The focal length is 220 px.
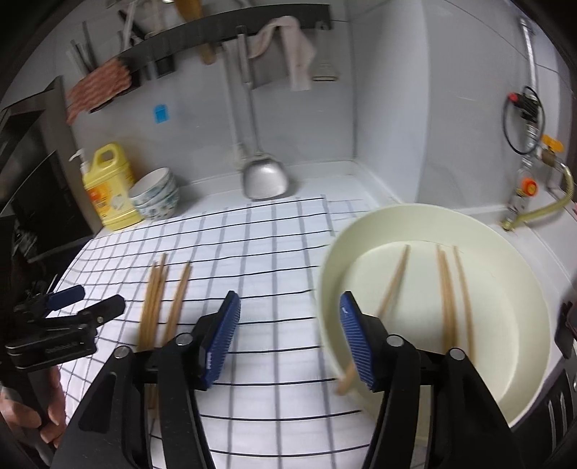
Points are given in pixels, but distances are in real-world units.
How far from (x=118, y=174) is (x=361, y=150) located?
578 millimetres

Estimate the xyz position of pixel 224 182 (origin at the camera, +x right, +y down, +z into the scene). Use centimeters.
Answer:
(-16.2, -15.7, 51.6)

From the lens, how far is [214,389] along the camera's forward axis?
18.9 centimetres

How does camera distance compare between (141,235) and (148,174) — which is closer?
(141,235)

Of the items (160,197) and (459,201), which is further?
(160,197)

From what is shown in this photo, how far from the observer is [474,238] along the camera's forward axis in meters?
0.237

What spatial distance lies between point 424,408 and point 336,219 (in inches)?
12.39

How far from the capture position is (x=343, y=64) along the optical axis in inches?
14.16

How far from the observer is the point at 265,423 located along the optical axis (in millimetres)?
160

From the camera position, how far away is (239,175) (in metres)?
0.510

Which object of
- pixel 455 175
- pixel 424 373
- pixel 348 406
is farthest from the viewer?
pixel 455 175

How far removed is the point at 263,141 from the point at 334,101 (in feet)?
0.625

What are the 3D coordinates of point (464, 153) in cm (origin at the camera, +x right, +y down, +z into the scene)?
(27.4, -14.6, 24.5)

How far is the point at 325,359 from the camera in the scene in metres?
0.209

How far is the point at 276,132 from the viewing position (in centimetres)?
45.8

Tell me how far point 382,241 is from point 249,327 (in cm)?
20.7

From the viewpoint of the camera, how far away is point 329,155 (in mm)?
508
